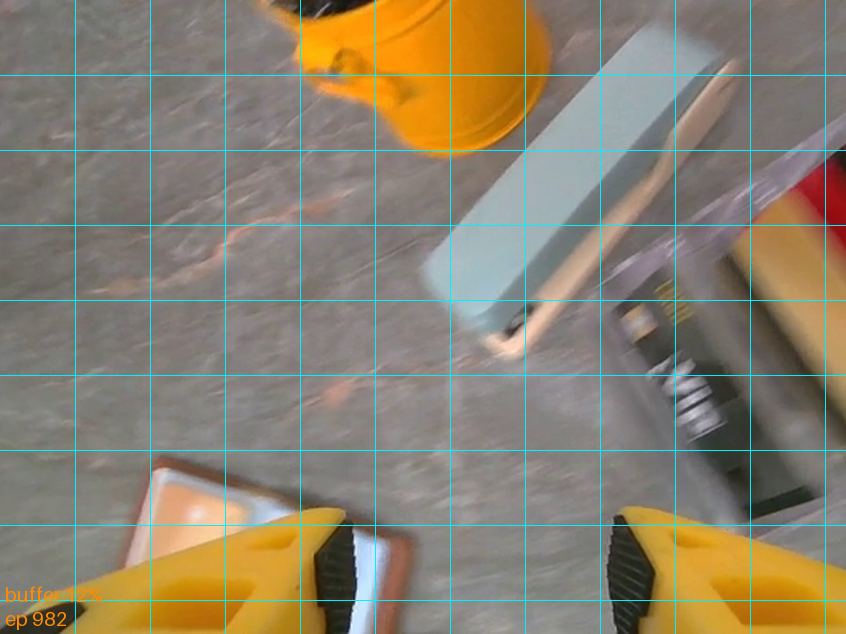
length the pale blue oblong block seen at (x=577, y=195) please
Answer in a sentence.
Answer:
Lengthwise, the pale blue oblong block seen at (x=577, y=195) comes in at around 142mm.
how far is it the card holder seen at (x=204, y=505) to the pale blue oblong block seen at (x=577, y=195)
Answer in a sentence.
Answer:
Measured point to point, the card holder seen at (x=204, y=505) and the pale blue oblong block seen at (x=577, y=195) are 238mm apart.
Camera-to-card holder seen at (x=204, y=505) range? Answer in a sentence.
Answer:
The photo places the card holder seen at (x=204, y=505) at a depth of 309mm.
